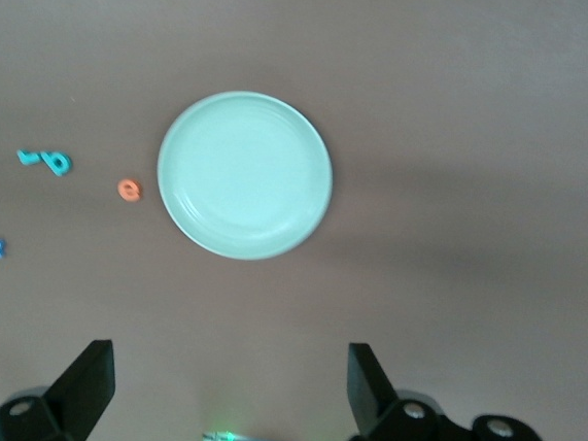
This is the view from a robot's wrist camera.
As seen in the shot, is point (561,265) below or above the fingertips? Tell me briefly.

Point (561,265) appears above the fingertips in the shot.

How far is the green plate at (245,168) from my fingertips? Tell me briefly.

33 cm away.

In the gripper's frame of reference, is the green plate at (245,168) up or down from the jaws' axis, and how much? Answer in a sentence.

Move the gripper 7 cm up.

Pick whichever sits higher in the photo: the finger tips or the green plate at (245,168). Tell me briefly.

In the photo, the green plate at (245,168) appears higher than the finger tips.

